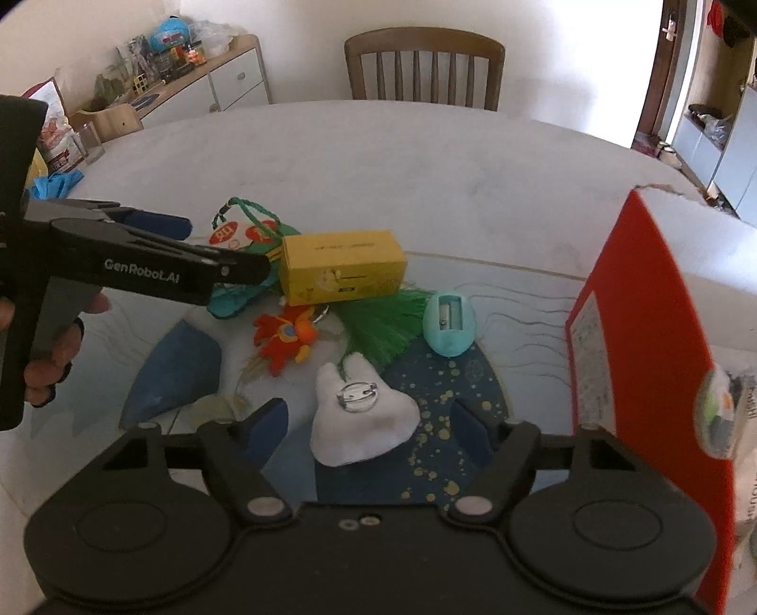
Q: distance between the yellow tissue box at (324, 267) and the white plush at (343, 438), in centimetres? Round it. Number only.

9

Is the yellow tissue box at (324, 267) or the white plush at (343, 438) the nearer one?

white plush

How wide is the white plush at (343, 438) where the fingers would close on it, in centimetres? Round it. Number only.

4

